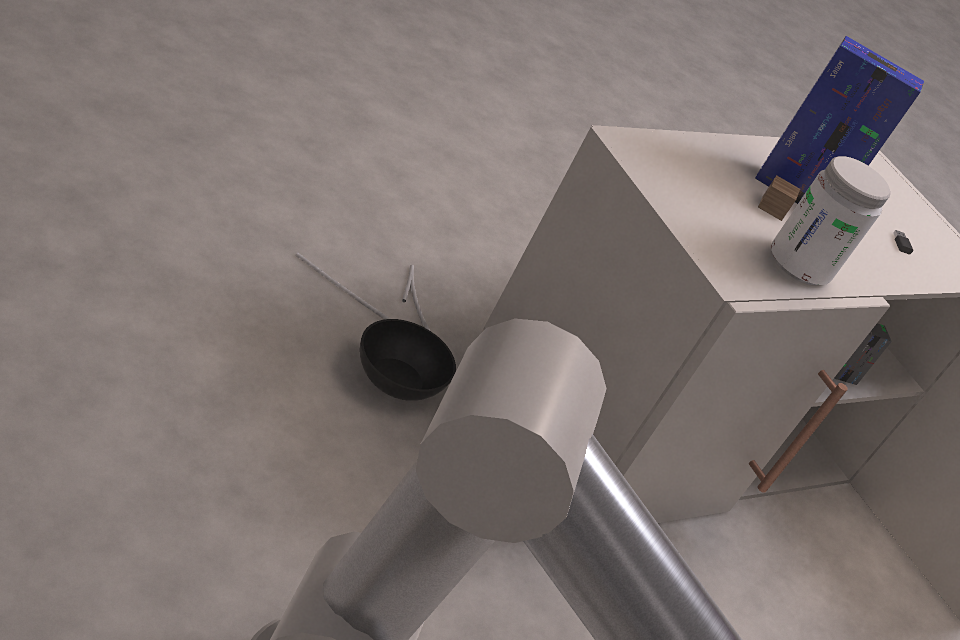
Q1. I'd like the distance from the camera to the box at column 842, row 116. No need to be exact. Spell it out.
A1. One hundred thirty-four centimetres

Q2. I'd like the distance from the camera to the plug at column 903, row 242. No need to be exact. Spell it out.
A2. One hundred forty-two centimetres

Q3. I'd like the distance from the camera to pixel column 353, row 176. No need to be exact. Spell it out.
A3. One hundred seventy-three centimetres

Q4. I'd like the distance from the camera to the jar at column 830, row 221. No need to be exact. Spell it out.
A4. One hundred twenty-four centimetres

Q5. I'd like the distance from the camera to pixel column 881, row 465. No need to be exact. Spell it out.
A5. One hundred sixty-one centimetres

